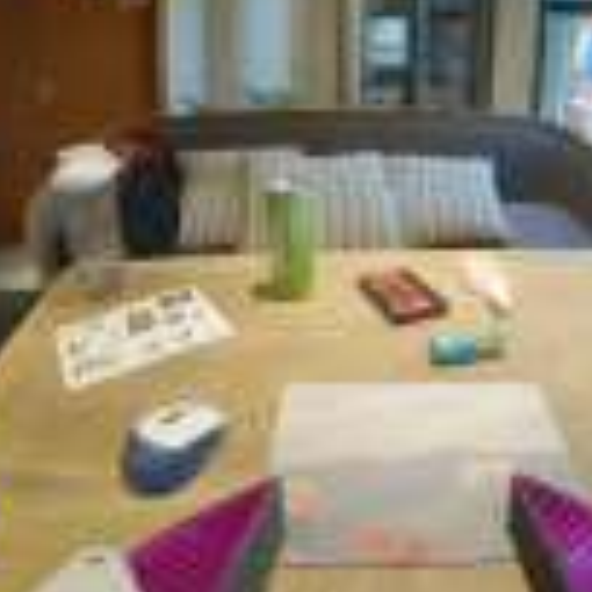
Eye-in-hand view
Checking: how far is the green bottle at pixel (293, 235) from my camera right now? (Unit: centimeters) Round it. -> Roughly 64 cm.
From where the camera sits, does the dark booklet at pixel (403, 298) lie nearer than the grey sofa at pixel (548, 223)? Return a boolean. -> True
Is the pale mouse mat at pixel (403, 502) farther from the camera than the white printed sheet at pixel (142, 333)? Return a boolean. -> False
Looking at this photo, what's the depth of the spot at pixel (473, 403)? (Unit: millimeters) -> Roughly 461 mm.
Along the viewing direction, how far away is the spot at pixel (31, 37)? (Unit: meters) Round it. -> Roughly 2.79 m.
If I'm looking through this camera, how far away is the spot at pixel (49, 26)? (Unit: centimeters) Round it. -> Roughly 278 cm.
